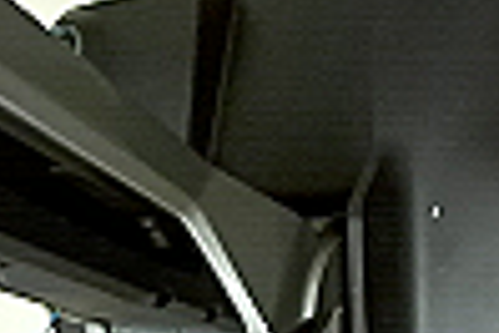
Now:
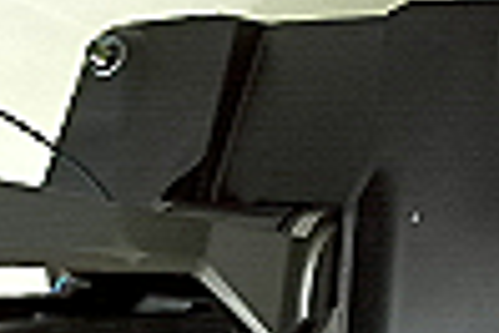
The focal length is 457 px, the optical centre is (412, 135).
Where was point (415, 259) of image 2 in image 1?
[442, 262]
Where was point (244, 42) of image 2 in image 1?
[213, 10]
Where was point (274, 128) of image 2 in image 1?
[262, 110]
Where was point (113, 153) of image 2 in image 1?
hidden
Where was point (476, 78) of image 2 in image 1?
[497, 27]
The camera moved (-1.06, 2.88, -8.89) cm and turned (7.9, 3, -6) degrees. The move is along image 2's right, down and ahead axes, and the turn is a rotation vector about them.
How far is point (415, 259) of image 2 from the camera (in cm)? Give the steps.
In image 1: (442, 262)
Lens distortion: small
Without the rotation = (442, 262) rotated by (-7.9, -3, 6) degrees = (401, 334)
Parallax in y = 334 − 259 = 75 px
Pixels from centre = 334 − 135 = 199 px
Depth = (focal length × move down − pixels from centre × move ahead) / parallax = (457 × 2.88 − 199 × (-8.89)) / 75 = (1316.16 − (-1769.11)) / 75 = 3085.27 / 75 = 41.1 cm
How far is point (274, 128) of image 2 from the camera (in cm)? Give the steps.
In image 1: (262, 110)
Lens distortion: small
Without the rotation = (262, 110) rotated by (-7.9, -3, 6) degrees = (235, 156)
Parallax in x = 235 − 274 = -39 px
Pixels from centre = 235 − 412 = -177 px
Depth = (focal length × move right − pixels from centre × move ahead) / parallax = (457 × (-1.06) − (-177) × (-8.89)) / (-39) = (-484.42 − 1573.53) / (-39) = -2057.95 / (-39) = 52.8 cm
